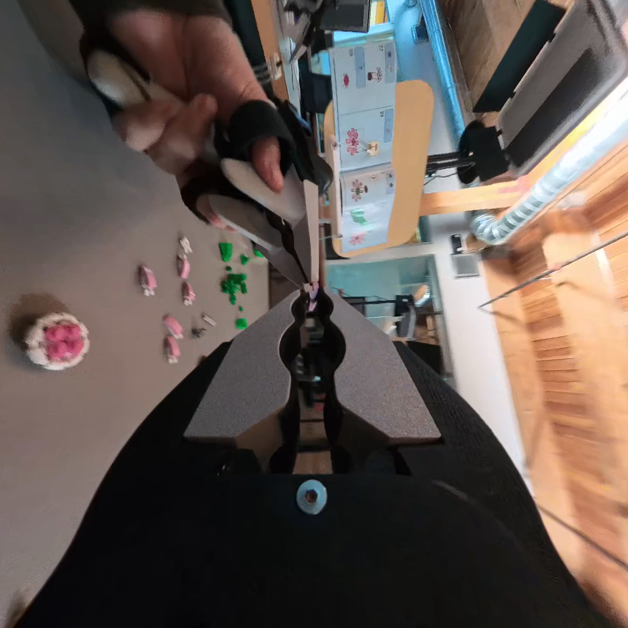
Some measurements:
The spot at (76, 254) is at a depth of 15.1 centimeters.
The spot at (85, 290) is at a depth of 15.4 centimeters.
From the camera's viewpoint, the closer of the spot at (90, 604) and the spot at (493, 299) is the spot at (90, 604).
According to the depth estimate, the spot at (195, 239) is 28.2 centimeters from the camera.
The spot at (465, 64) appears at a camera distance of 439.3 centimeters.
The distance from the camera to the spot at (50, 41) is 14.6 centimeters.
